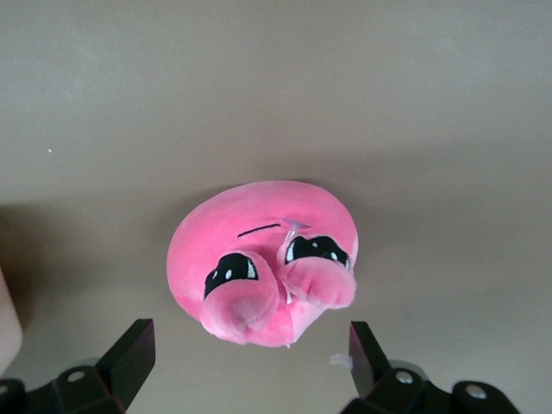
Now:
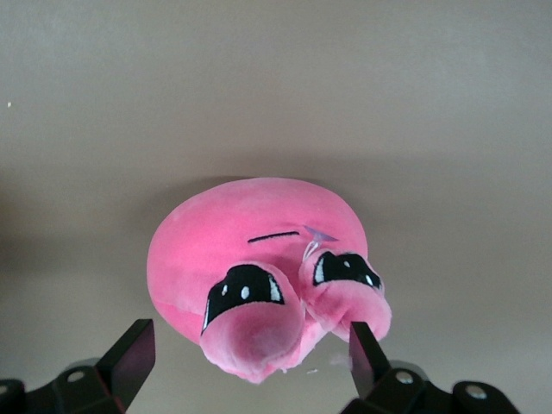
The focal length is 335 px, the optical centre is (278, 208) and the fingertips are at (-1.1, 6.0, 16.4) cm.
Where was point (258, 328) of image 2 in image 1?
[235, 299]
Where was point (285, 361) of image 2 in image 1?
[263, 326]
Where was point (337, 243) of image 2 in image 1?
[311, 229]
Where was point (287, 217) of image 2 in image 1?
[270, 213]
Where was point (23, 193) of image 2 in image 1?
[67, 220]
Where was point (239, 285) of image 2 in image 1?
[225, 269]
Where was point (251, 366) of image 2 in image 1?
[233, 329]
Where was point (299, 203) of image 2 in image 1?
[281, 199]
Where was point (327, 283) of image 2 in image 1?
[295, 261]
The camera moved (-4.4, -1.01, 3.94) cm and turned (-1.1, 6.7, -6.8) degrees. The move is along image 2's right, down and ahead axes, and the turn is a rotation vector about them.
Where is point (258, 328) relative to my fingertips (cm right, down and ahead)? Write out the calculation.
Same point in image 1: (235, 299)
Lens distortion: small
Corrected for the turn = (235, 299) rotated by (1.1, -6.7, 6.8) degrees = (184, 286)
Disparity in x = 184 - 258 = -74 px
Pixels from centre = 184 - 278 = -94 px
Depth = (focal length * move right - pixels from centre * move ahead) / disparity = (335 * (-4.4) - (-94) * 3.94) / (-74) = (-1474 - (-370.36)) / (-74) = -1103.64 / (-74) = 14.9 cm
Right of the camera = (x - centre x) * depth / focal length = (258 - 278) * 14.9 / 335 = -0.9 cm
Down from the camera = (y - centre y) * depth / focal length = (328 - 208) * 14.9 / 335 = 5.3 cm
From the fingertips = (right, down, depth) - fingertips = (-0.9, 5.3, 14.9) - (-1.1, 6.0, 16.4) = (0.2, -0.7, -1.5) cm
Is that point where the fingertips would close? yes
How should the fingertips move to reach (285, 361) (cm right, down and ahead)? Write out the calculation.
Same point in image 1: (263, 326)
Lens distortion: small
Corrected for the turn = (263, 326) rotated by (1.1, -6.7, 6.8) degrees = (210, 316)
Disparity in x = 210 - 285 = -75 px
Pixels from centre = 210 - 278 = -68 px
Depth = (focal length * move right - pixels from centre * move ahead) / disparity = (335 * (-4.4) - (-68) * 3.94) / (-75) = (-1474 - (-267.92)) / (-75) = -1206.08 / (-75) = 16.1 cm
Right of the camera = (x - centre x) * depth / focal length = (285 - 278) * 16.1 / 335 = 0.3 cm
Down from the camera = (y - centre y) * depth / focal length = (361 - 208) * 16.1 / 335 = 7.4 cm
From the fingertips = (right, down, depth) - fingertips = (0.3, 7.4, 16.1) - (-1.1, 6.0, 16.4) = (1.4, 1.4, -0.3) cm
Is that point where the fingertips would close? maybe
